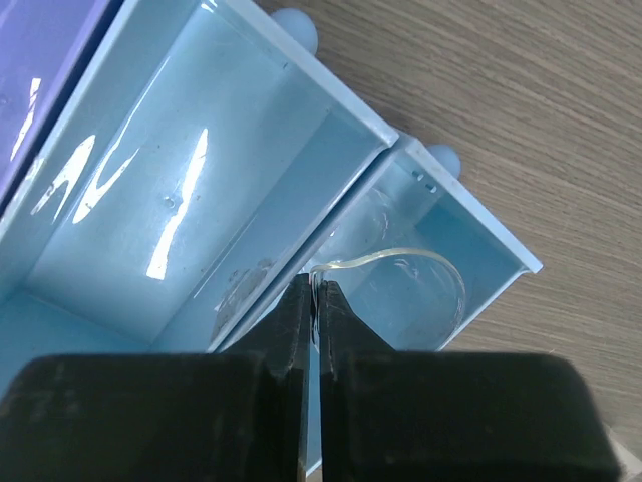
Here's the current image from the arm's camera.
> Which one is more distant from the lens: the light-blue divided box at (250, 131) or the spot at (387, 274)? Don't guess: give "none" if it isn't shown.
the spot at (387, 274)
> Tell me how far into the scene the spot at (596, 339) sits, measured from the camera. (Unit: centimeters)
27.5 cm
